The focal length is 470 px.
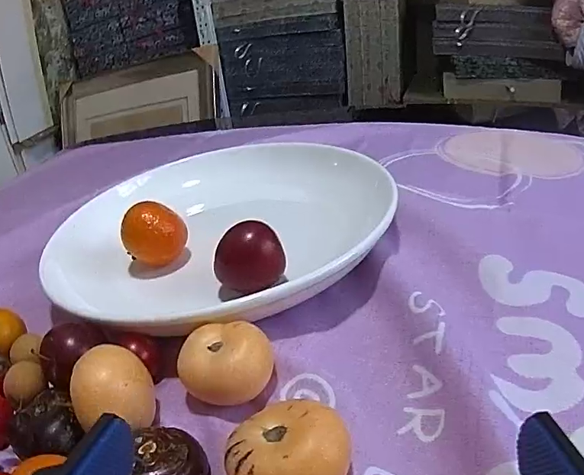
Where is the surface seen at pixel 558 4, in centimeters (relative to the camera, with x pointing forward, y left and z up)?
(103.6, -72.0, 67.7)

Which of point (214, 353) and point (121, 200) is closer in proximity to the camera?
point (214, 353)

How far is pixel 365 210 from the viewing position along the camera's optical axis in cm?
32.0

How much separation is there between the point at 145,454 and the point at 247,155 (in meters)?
0.312

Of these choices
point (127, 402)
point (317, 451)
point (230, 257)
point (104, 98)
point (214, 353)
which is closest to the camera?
point (317, 451)

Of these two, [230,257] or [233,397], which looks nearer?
[233,397]

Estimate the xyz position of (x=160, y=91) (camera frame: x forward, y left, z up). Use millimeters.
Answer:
(1419, 424, 475)

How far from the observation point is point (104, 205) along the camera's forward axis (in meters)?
0.381

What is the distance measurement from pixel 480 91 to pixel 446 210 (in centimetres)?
105.2

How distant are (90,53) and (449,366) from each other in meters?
1.807

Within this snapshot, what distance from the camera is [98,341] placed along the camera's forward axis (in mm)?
220

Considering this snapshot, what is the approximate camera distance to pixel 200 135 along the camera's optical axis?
666 mm

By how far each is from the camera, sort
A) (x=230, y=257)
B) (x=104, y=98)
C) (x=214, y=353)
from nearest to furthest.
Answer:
(x=214, y=353) → (x=230, y=257) → (x=104, y=98)

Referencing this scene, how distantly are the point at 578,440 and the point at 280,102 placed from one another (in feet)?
4.615

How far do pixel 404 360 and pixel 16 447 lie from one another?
0.193 meters

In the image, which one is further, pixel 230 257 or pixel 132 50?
pixel 132 50

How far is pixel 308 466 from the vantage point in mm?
143

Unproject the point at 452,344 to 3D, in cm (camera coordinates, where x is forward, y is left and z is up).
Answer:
(20.0, -7.3, -4.8)

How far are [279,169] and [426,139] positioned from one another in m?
0.193

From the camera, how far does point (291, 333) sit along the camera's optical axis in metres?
0.236

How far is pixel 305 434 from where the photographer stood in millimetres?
151

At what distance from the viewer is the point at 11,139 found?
1420 millimetres

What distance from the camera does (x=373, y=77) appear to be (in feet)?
4.410
